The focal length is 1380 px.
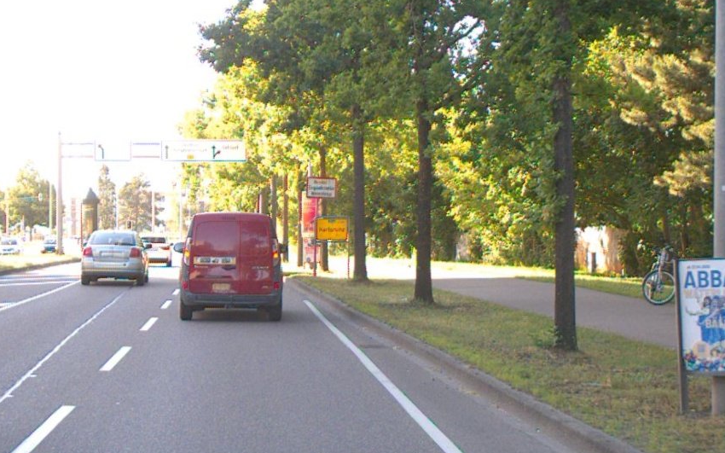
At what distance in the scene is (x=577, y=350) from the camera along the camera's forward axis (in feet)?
51.7

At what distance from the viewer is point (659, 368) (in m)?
13.8

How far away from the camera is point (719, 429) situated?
9.86m

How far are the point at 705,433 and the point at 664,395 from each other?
240cm

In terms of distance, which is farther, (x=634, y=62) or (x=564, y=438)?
(x=634, y=62)

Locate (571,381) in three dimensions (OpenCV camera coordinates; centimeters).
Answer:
(189, 134, 1259)

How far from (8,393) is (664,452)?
246 inches

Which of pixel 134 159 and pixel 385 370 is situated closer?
pixel 385 370

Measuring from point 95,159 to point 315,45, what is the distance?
47254 mm

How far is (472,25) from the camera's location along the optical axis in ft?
84.1

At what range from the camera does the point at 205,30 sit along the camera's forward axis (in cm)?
3500

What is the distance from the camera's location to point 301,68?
36301 millimetres

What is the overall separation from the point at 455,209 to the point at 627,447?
61640 millimetres

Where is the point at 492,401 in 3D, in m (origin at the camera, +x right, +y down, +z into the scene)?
(1.18, 1.51, 12.59)

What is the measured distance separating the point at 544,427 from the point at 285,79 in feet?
91.3

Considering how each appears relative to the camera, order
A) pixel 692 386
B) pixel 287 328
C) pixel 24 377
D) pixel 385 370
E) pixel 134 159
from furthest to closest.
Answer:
pixel 134 159 > pixel 287 328 > pixel 385 370 > pixel 24 377 > pixel 692 386

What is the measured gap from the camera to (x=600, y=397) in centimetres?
1160

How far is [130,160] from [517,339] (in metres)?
63.6

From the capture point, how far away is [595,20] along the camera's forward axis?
19155 millimetres

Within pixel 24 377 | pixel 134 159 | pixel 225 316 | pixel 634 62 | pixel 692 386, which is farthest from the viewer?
pixel 134 159

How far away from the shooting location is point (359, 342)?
1862 centimetres

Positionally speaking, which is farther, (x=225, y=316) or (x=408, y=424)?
(x=225, y=316)

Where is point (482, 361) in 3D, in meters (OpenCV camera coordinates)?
(1.24, 1.33, 14.38)
